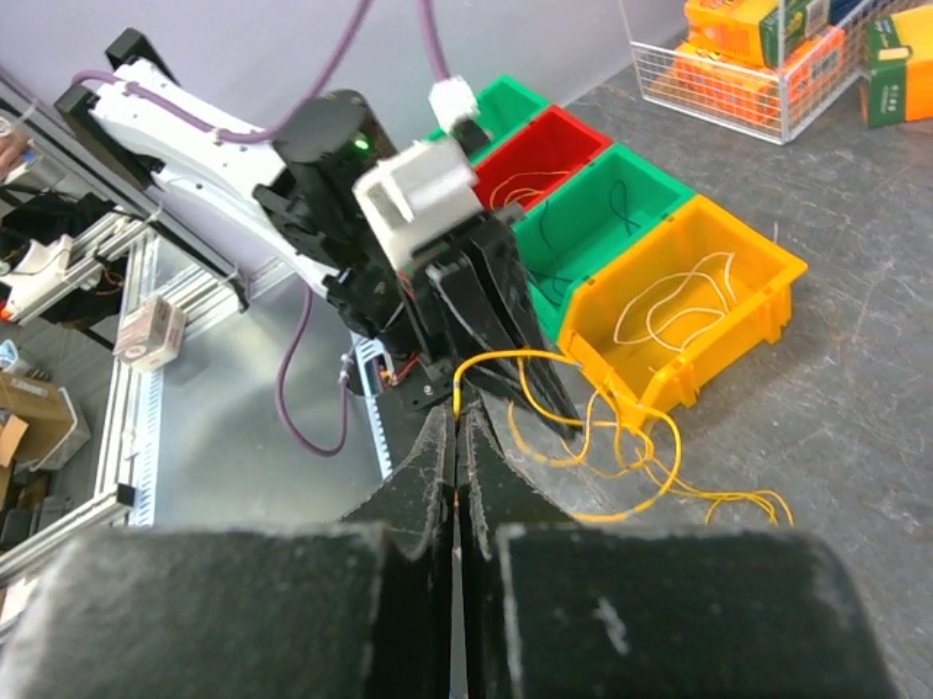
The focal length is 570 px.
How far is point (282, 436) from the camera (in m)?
0.70
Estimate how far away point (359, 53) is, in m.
0.72
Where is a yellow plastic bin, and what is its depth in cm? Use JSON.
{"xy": [662, 374], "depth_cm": 43.3}
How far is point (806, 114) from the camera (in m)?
0.57
